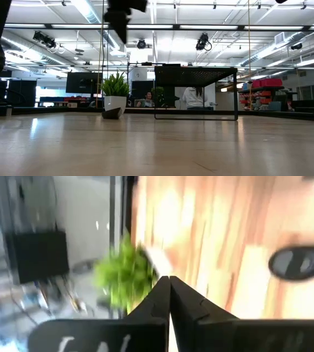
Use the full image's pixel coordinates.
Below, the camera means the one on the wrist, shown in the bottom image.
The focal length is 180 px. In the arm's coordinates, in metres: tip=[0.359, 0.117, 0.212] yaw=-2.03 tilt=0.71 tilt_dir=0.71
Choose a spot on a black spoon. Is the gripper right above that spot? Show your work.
Black spoon: at (299, 263)
Where the gripper would land: (248, 256)
Offset right in the image ≈ 0.063 m
Offset up in the image ≈ -0.004 m
Image right, in the arm's axes = (cos(yaw), sin(yaw)) = (cos(-2.03), sin(-2.03)) = (-0.443, -0.896)
Image up, in the arm's axes = (-sin(yaw), cos(yaw)) = (0.896, -0.443)
Move = offset right × image right + offset up × image up = 0.063 × (-0.443, -0.896) + (-0.004) × (0.896, -0.443) = (-0.031, -0.055) m
New position = tip + move = (0.359, 0.117) + (-0.031, -0.055) = (0.328, 0.062) m
Distance to move = √((-0.031)² + (-0.055)²) = 0.063 m
Lined up (within 0.02 m)? 0.063 ≥ 0.02, so no
